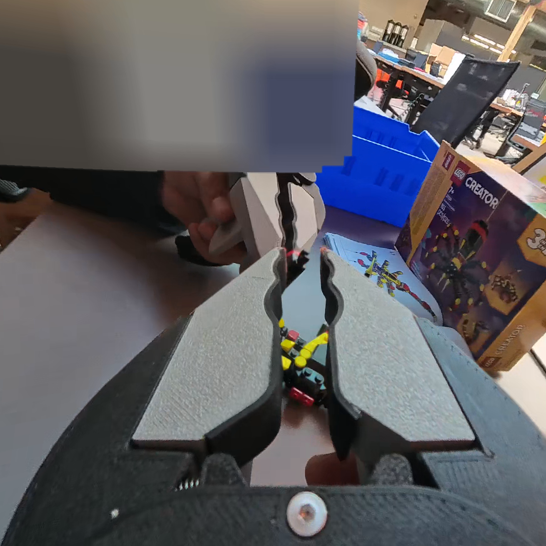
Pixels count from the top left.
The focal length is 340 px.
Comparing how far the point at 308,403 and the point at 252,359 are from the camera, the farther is the point at 308,403.
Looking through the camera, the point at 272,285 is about 0.109 meters away.
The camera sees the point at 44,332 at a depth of 0.227 meters.
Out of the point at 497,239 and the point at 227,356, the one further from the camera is the point at 497,239.
